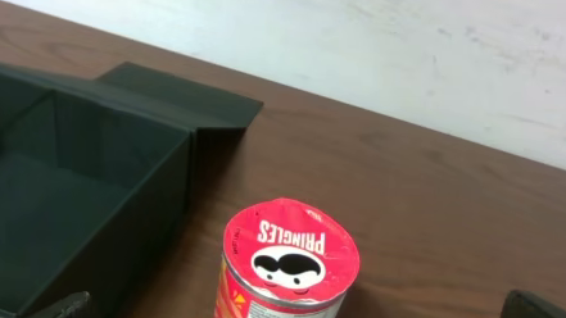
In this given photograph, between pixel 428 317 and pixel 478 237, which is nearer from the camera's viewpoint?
pixel 428 317

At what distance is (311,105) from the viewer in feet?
1.900

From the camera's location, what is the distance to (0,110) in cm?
34.9

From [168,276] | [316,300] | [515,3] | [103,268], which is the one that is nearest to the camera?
[316,300]

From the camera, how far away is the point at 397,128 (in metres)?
0.577

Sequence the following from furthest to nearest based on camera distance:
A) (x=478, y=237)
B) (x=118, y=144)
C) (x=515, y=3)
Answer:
(x=515, y=3) → (x=478, y=237) → (x=118, y=144)

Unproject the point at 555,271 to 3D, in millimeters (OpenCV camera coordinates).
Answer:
(262, 108, 387)

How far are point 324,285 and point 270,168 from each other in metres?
0.260

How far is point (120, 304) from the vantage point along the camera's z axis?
0.260 m

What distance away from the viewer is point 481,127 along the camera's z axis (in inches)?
23.31

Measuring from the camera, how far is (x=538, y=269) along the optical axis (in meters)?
0.384

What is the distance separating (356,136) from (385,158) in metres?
0.052

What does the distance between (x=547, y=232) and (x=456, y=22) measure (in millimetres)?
285

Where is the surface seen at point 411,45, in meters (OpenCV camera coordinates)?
(0.176, -0.155, 0.570)

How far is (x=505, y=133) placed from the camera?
1.925ft

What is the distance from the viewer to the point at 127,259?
25.4 cm

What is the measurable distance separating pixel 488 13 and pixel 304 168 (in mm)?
319

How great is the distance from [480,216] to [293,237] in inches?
12.52

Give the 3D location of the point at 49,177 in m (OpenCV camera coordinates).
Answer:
(-0.197, 0.016, 0.354)

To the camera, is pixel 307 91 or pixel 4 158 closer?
pixel 4 158

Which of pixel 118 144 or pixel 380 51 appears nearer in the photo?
pixel 118 144

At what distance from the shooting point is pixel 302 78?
0.632 m

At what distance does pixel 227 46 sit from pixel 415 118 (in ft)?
0.991
